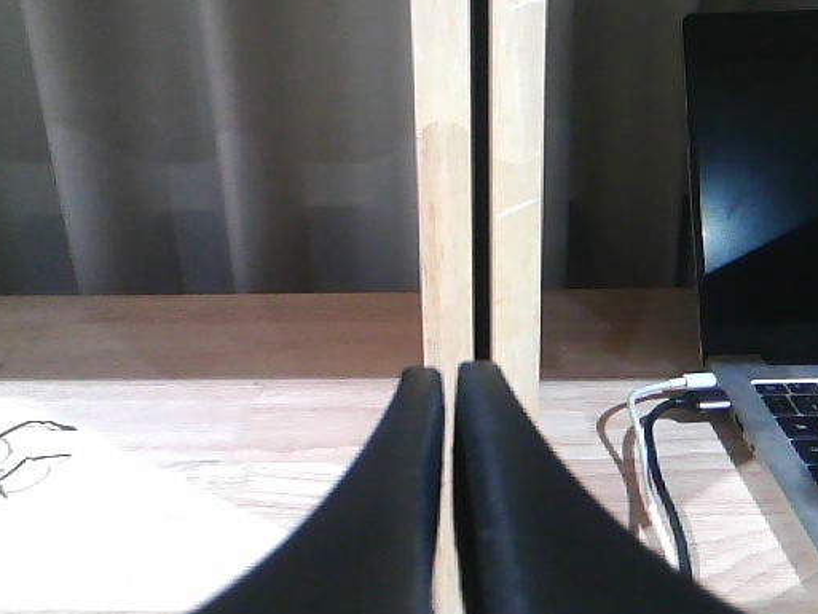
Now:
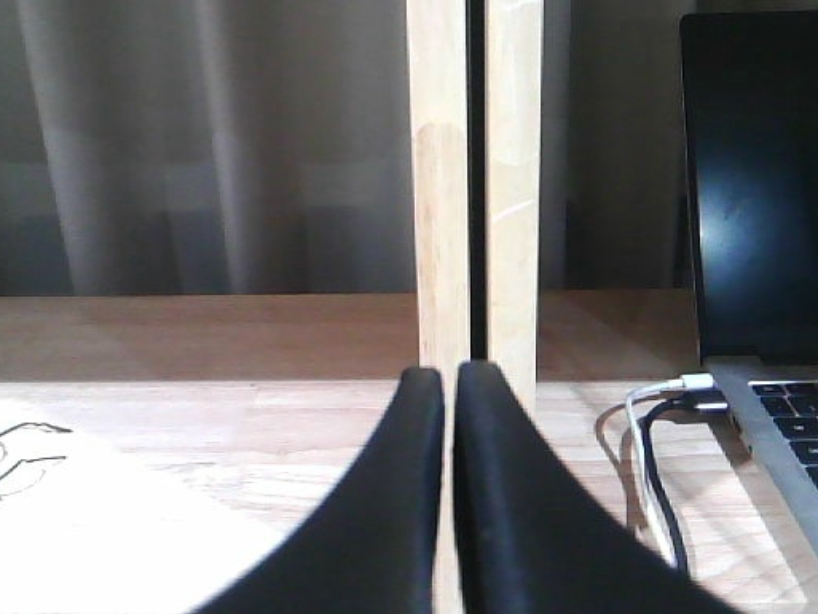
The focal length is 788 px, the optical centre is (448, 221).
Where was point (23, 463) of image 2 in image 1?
[28, 461]
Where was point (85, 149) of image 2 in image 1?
[89, 148]
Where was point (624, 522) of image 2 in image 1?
[626, 521]
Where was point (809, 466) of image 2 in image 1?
[811, 465]
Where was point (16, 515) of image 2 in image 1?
[20, 512]
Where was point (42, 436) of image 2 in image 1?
[47, 434]
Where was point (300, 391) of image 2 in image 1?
[303, 390]
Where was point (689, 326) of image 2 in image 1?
[691, 325]
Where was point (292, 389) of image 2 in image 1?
[295, 388]
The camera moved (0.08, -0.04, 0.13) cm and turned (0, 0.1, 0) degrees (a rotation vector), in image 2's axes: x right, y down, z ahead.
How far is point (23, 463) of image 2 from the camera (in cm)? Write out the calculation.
Match in image 1: (28, 461)
Lens distortion: small
Without the rotation = (28, 461) rotated by (0, -0.1, 0) degrees = (26, 461)
Parallax in x = 26 - 23 = 3 px, too small to triangulate
Depth: about 42.9 cm
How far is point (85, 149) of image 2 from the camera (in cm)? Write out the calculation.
Match in image 1: (89, 148)
Lens distortion: small
Without the rotation = (89, 148) rotated by (0, -0.1, 0) degrees = (87, 148)
Parallax in x = 87 - 85 = 2 px, too small to triangulate
Depth: about 64.4 cm
